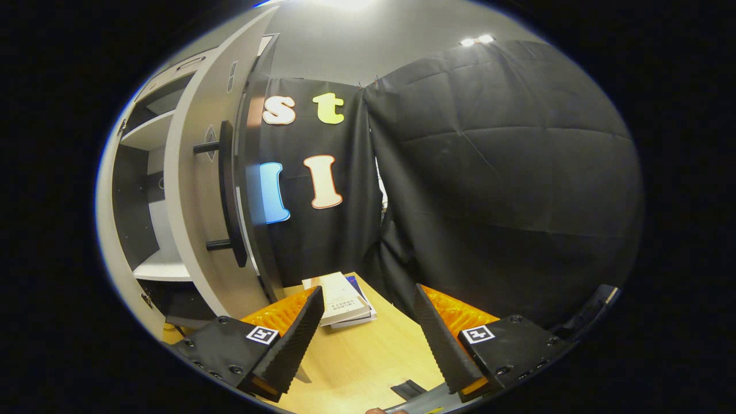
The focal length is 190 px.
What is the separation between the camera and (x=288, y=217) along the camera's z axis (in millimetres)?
820

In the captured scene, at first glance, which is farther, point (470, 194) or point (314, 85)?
point (314, 85)

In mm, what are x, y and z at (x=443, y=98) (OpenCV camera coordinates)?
(310, -543, 592)

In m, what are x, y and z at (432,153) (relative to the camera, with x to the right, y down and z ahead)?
(0.267, -0.278, 0.709)

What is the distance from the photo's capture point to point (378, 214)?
42.29 inches

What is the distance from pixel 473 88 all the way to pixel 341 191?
2.869 feet

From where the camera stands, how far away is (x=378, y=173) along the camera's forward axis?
106.2 centimetres

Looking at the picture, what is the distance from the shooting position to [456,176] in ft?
2.123

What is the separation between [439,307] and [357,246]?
96.3cm

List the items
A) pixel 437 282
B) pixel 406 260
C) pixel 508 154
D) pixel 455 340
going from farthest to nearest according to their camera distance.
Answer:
pixel 406 260, pixel 437 282, pixel 508 154, pixel 455 340

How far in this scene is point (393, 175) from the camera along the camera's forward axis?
3.103 ft

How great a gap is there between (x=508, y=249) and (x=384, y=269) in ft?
2.437

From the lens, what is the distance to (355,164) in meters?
1.023

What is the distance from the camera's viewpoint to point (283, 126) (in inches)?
30.55

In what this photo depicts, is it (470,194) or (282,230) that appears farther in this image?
(282,230)

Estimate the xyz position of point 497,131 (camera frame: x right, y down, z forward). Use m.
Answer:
(0.439, -0.312, 0.463)

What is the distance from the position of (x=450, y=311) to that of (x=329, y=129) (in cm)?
107.9

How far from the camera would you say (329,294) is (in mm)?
573

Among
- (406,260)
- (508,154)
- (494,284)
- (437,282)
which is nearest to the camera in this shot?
(508,154)

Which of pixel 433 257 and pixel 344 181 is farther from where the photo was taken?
pixel 344 181

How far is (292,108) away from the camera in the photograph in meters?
0.792

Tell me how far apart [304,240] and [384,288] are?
0.639 meters

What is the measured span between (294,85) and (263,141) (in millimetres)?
468
